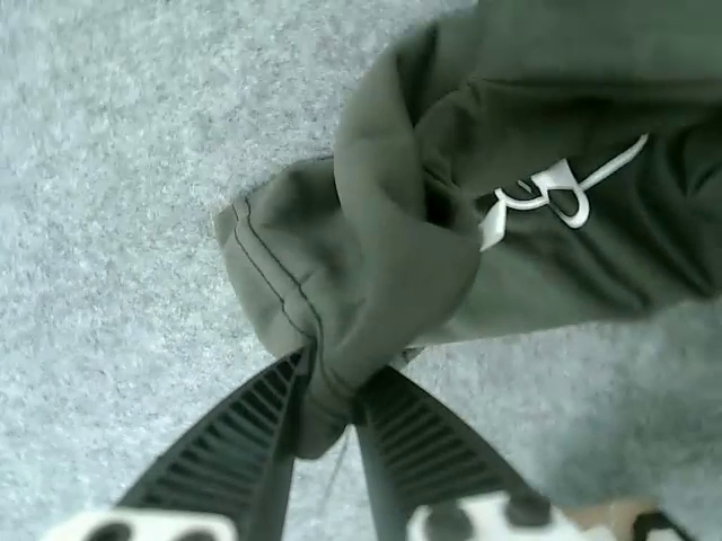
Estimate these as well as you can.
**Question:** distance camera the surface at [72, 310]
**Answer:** 10.7 in.

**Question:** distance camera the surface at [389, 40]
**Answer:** 8.9 in.

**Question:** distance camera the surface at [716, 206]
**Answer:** 7.0 in.

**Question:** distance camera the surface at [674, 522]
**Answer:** 9.3 in.

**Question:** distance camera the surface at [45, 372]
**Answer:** 11.1 in.

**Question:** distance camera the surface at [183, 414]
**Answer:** 10.7 in.

